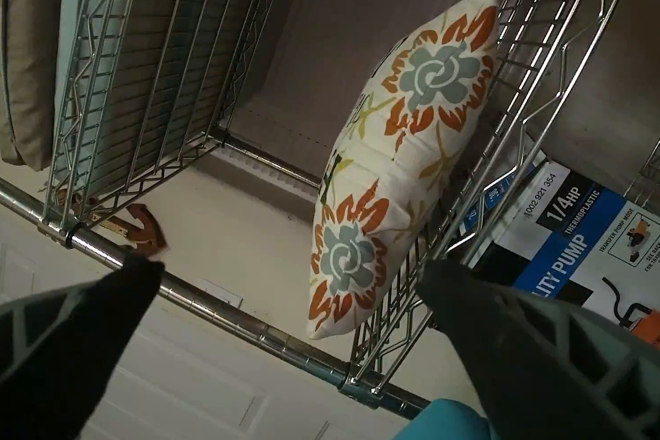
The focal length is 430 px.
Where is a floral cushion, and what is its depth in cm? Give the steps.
Location: (403, 168)
Opposite edges: (339, 133), (445, 187)
Size in the image = √((445 − 339)² + (187 − 133)²) = 119 px
True size ≈ 10.8 cm
Depth = focal length × true size ÷ size in the image = 430 × 10.8 ÷ 119 = 39.0 cm
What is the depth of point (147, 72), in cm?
50.7
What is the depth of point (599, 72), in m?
0.714
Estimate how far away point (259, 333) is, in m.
0.423
